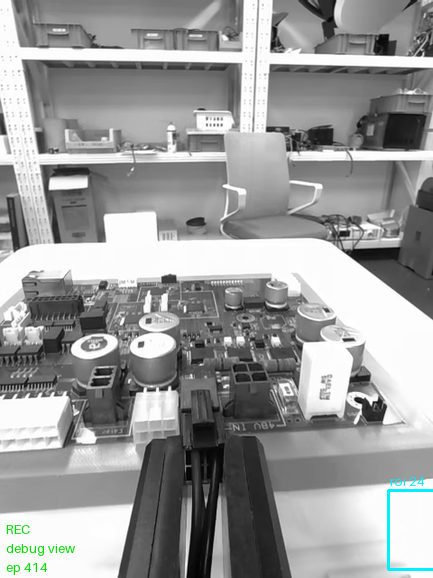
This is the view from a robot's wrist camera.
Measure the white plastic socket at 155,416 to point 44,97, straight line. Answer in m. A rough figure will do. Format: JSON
{"estimate_m": 3.0}
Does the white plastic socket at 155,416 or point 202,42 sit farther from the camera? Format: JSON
{"estimate": "point 202,42"}
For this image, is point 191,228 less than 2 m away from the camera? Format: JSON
{"estimate": false}
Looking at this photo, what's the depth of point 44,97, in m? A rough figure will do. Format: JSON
{"estimate_m": 2.5}
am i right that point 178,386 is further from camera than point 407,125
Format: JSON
{"estimate": false}
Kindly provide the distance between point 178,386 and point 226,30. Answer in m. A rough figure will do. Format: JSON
{"estimate_m": 2.7}
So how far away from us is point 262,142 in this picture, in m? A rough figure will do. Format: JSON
{"estimate_m": 2.1}
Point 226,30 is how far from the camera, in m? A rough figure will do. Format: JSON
{"estimate_m": 2.3}
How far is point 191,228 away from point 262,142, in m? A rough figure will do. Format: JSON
{"estimate_m": 0.9}
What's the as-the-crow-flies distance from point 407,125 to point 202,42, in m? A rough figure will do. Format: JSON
{"estimate_m": 1.5}
